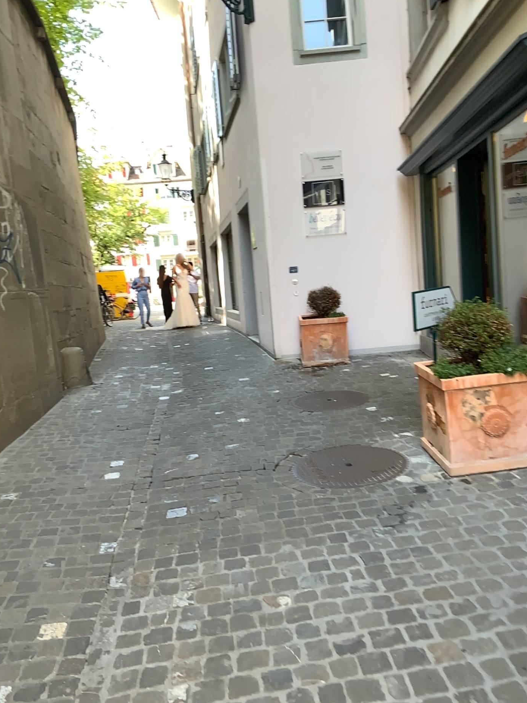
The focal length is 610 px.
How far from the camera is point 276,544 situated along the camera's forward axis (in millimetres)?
2860

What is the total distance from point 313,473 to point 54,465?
1809 millimetres

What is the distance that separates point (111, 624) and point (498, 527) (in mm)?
1729

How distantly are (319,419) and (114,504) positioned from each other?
1.89 metres

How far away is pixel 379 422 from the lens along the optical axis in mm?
4567

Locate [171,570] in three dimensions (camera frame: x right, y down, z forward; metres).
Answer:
(-0.41, 0.98, 2.73)

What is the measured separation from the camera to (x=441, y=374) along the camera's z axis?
3429 millimetres

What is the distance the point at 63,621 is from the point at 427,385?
7.39 feet

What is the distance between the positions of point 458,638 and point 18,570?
6.38 ft

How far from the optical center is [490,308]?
354cm

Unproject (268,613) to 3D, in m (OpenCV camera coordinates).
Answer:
(0.02, 1.00, 2.34)

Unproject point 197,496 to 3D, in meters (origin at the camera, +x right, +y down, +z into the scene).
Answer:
(-0.38, 0.84, 3.53)

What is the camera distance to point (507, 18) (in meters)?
3.94

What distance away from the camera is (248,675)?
2028 millimetres

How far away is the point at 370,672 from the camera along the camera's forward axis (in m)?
1.97

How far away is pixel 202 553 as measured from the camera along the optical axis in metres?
2.85

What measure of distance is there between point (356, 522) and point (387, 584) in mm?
572

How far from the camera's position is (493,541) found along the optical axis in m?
2.66
